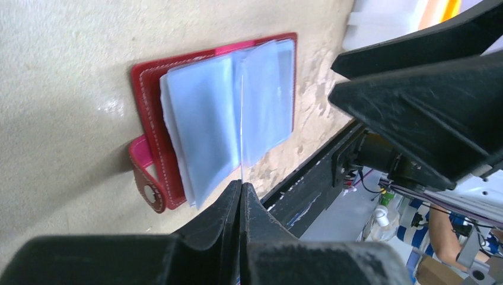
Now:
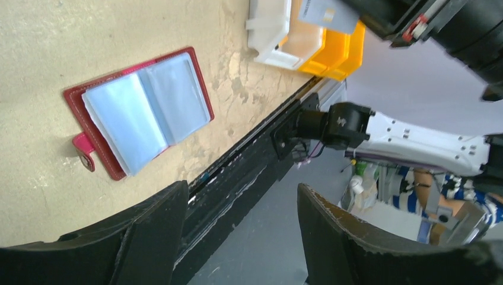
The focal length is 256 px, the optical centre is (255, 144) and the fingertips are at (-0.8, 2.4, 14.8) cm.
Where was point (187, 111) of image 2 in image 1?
[271, 119]
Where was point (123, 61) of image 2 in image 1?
[218, 34]
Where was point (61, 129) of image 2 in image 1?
[115, 127]
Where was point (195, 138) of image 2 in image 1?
[266, 155]
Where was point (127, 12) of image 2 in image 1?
out of view
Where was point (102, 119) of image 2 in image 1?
[178, 119]
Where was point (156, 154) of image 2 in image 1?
[226, 174]
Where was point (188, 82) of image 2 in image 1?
[280, 81]
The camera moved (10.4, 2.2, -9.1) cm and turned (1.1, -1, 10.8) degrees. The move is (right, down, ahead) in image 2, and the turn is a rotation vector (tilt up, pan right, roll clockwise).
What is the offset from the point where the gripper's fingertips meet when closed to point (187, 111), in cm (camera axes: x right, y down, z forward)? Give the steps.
In image 1: (271, 119)
Lens distortion: small
Without the rotation = (271, 119) rotated by (-1.1, 1, -10.8) degrees = (271, 121)
Parallax in x = 271 − 187 = 84 px
Pixels from centre = 271 − 255 = 16 px
Depth = (focal length × move right − pixels from centre × move ahead) ÷ parallax = (256 × 10.4 − 16 × (-9.1)) ÷ 84 = (2662.4 − (-145.6)) ÷ 84 = 2808 ÷ 84 = 33.4 cm
Right of the camera = (x − centre x) × depth ÷ focal length = (187 − 255) × 33.4 ÷ 256 = -8.9 cm
Down from the camera = (y − centre y) × depth ÷ focal length = (111 − 144) × 33.4 ÷ 256 = -4.3 cm
From the fingertips = (right, down, depth) − fingertips = (-8.9, -4.3, 33.4) − (-0.8, 2.4, 14.8) = (-8.1, -6.7, 18.6) cm
Is that point where the fingertips would close? no
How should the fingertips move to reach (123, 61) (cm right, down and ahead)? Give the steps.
In image 1: (218, 34)
Lens distortion: small
Without the rotation = (218, 34) rotated by (-1.1, 1, -10.8) degrees = (204, 48)
Parallax in x = 204 − 123 = 81 px
Pixels from centre = 204 − 255 = -51 px
Depth = (focal length × move right − pixels from centre × move ahead) ÷ parallax = (256 × 10.4 − (-51) × (-9.1)) ÷ 81 = (2662.4 − 464.1) ÷ 81 = 2198.3 ÷ 81 = 27.1 cm
Right of the camera ≈ -14.1 cm
Down from the camera ≈ -8.9 cm
From the fingertips = (right, down, depth) − fingertips = (-14.1, -8.9, 27.1) − (-0.8, 2.4, 14.8) = (-13.3, -11.3, 12.3) cm
Is that point where the fingertips would close? no
